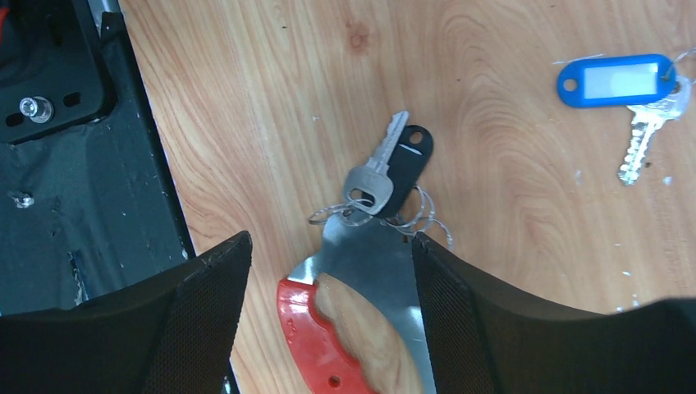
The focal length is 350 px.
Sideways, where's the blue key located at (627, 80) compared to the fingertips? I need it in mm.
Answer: Roughly 134 mm right.
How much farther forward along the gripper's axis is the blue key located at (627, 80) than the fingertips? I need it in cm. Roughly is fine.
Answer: That'd be 6 cm.
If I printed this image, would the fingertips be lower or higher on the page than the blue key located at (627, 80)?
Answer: In the image, the fingertips appear lower than the blue key located at (627, 80).
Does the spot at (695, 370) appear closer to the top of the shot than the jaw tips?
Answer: No.
